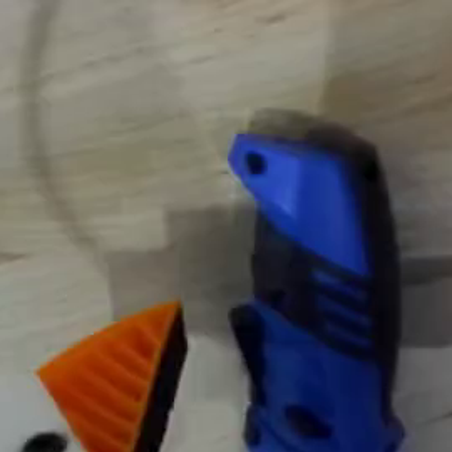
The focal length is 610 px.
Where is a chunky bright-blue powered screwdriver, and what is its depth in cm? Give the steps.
Position in the image: (317, 320)
Opposite edges: (248, 368), (393, 364)
Size in the image = sqrt((393 - 248)^2 + (368 - 364)^2) = 145 px
Real size ≈ 4.8 cm
Distance = focal length * real size / size in the image = 610 * 4.8 / 145 = 20.2 cm
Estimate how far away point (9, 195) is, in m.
0.206
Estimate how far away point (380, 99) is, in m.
0.196
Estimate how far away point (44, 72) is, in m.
0.191
